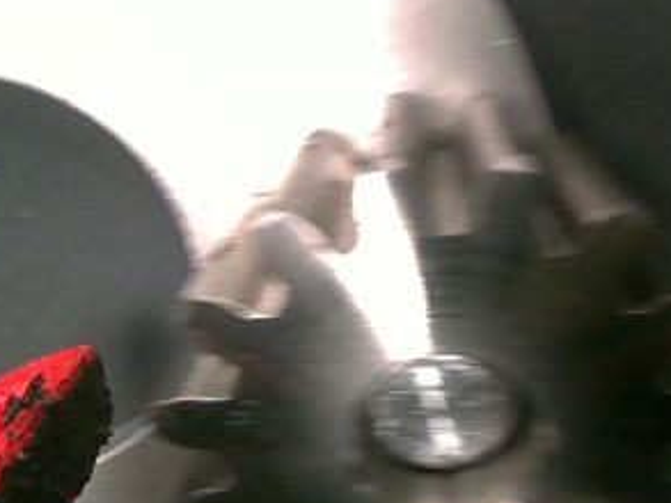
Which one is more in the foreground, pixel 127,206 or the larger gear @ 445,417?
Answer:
larger gear @ 445,417
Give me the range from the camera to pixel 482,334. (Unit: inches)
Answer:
3.0
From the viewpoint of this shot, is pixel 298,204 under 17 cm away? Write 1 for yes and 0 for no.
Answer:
1
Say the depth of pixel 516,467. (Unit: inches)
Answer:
3.2
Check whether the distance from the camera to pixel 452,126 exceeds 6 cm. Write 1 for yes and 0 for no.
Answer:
1
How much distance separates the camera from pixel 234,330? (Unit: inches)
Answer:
3.1
